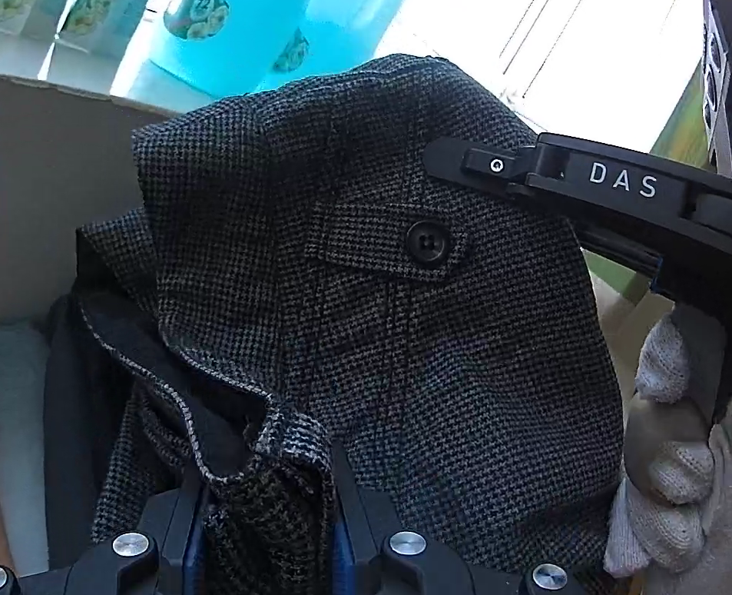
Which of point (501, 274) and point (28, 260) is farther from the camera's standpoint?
point (28, 260)

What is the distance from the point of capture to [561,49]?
5.204ft

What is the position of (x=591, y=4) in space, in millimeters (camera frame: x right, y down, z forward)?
(916, -1100, 1406)

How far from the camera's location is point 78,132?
0.227 meters

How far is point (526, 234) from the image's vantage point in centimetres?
15.4

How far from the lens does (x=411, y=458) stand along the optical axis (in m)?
0.141

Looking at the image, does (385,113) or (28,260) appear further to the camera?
(28,260)

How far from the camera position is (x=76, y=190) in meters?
0.248

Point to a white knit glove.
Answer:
[717,476]

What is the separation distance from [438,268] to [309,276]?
0.141ft

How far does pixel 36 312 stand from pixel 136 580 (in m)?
0.285

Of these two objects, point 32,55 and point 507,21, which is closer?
point 32,55

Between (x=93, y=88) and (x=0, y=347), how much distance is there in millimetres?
169

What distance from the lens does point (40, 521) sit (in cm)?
15.9

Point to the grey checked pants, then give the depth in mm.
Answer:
[356,299], 156 mm

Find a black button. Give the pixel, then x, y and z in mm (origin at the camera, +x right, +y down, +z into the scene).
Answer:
(426,243), at (21, -18, 157)

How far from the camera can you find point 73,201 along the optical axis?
0.822ft

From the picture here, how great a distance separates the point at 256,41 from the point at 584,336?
1.156 feet

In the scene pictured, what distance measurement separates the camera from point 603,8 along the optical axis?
1.362m

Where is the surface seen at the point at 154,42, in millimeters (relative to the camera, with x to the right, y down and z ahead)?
(-184, -245, 366)
